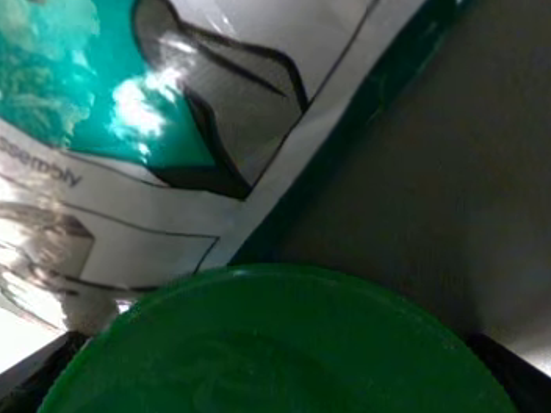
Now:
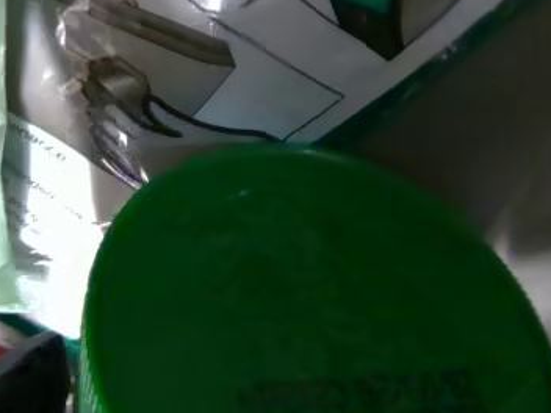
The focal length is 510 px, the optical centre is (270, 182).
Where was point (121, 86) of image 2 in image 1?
[6, 258]
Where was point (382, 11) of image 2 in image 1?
[210, 165]
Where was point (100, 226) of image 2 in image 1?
hidden
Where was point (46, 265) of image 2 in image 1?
hidden
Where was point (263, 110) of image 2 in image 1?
[140, 264]
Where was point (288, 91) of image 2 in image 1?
[154, 247]
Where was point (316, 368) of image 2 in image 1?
out of view
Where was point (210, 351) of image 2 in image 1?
out of view
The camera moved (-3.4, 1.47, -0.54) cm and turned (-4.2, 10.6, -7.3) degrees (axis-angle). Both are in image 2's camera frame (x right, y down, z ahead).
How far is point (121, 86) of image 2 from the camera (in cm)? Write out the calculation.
In image 1: (6, 258)
Lens distortion: small
Without the rotation = (6, 258) rotated by (4.2, -10.6, 7.3) degrees = (-132, 183)
Disparity in x = -132 − 121 = -253 px
Pixels from centre = -132 − 270 = -402 px
Depth = (focal length × move right − pixels from centre × move ahead) ÷ disparity = (510 × (-3.4) − (-402) × (-0.54)) ÷ (-253) = (-1734 − 217.08) ÷ (-253) = -1951.08 ÷ (-253) = 7.7 cm
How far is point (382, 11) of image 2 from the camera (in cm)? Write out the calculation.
In image 1: (210, 165)
Lens distortion: small
Without the rotation = (210, 165) rotated by (4.2, -10.6, 7.3) degrees = (116, 112)
Disparity in x = 116 − 382 = -266 px
Pixels from centre = 116 − 270 = -154 px
Depth = (focal length × move right − pixels from centre × move ahead) ÷ disparity = (510 × (-3.4) − (-154) × (-0.54)) ÷ (-266) = (-1734 − 83.16) ÷ (-266) = -1817.16 ÷ (-266) = 6.8 cm
